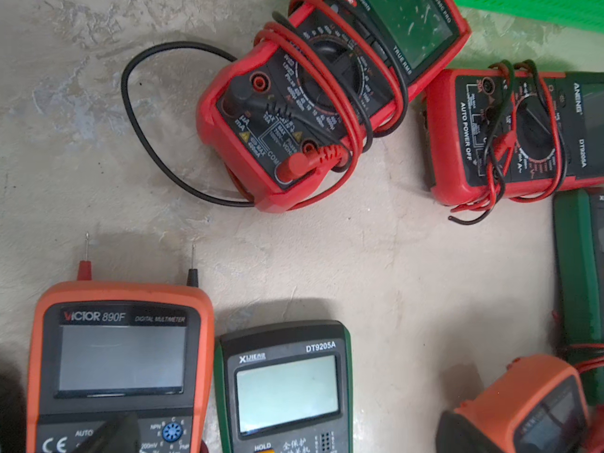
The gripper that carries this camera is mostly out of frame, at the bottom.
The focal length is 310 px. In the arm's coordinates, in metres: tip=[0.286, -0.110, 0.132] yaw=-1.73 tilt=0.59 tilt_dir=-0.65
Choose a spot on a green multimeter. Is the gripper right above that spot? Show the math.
Green multimeter: at (283, 366)
Going straight down, the gripper lands at: (242, 353)
Offset right in the picture ≈ 0.024 m
Offset up in the picture ≈ -0.009 m
Picture right, in the arm's axes = (cos(yaw), sin(yaw)) = (cos(-1.73), sin(-1.73)) = (-0.159, -0.987)
Picture up, in the arm's axes = (-sin(yaw), cos(yaw)) = (0.987, -0.159)
Move = offset right × picture right + offset up × picture up = 0.024 × (-0.159, -0.987) + (-0.009) × (0.987, -0.159) = (-0.013, -0.022) m
Goal = tip + move = (0.286, -0.110) + (-0.013, -0.022) = (0.273, -0.132) m
Length of the move = √((-0.013)² + (-0.022)²) = 0.026 m
Lined up (within 0.02 m)? 0.026 ≥ 0.02, so no
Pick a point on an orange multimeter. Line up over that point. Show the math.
Orange multimeter: at (530, 412)
Going straight down, the gripper lands at: (242, 353)
Offset right in the picture ≈ 0.176 m
Offset up in the picture ≈ -0.042 m
Picture right, in the arm's axes = (cos(yaw), sin(yaw)) = (cos(-1.73), sin(-1.73)) = (-0.159, -0.987)
Picture up, in the arm's axes = (-sin(yaw), cos(yaw)) = (0.987, -0.159)
Move = offset right × picture right + offset up × picture up = 0.176 × (-0.159, -0.987) + (-0.042) × (0.987, -0.159) = (-0.069, -0.167) m
Goal = tip + move = (0.286, -0.110) + (-0.069, -0.167) = (0.217, -0.277) m
Length of the move = √((-0.069)² + (-0.167)²) = 0.181 m
Lined up before the move (within 0.02 m)? 0.181 ≥ 0.02, so no
